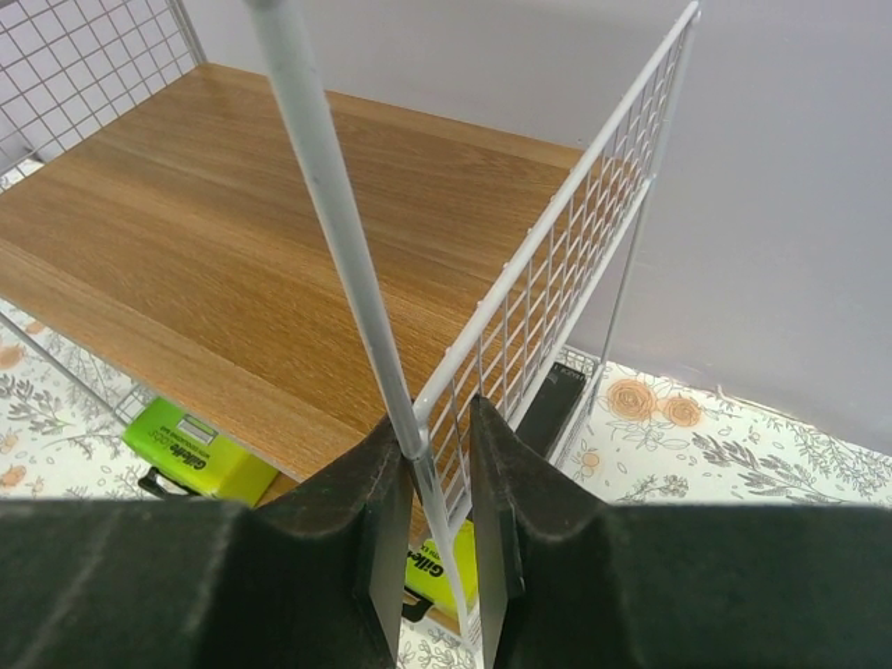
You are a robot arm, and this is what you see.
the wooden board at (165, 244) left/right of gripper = left
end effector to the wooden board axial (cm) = 11
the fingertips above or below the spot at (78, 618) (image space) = above
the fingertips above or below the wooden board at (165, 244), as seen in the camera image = below
